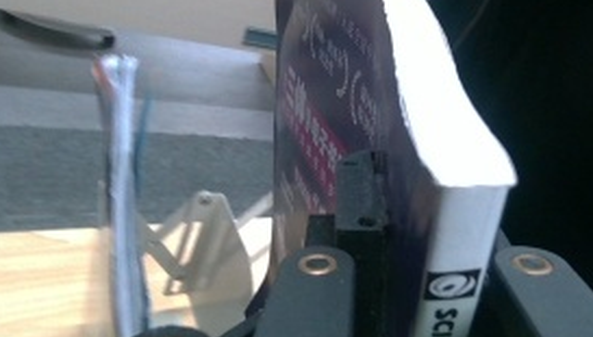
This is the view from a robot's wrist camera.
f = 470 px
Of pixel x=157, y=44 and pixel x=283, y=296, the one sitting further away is pixel x=157, y=44.
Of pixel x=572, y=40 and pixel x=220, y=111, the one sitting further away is pixel x=220, y=111.
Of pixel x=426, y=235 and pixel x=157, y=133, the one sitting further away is pixel x=157, y=133.
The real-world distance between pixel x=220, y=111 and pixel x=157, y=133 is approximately 0.31 metres.
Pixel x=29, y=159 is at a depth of 1.43 metres.
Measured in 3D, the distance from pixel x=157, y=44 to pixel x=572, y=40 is 1.66 metres.
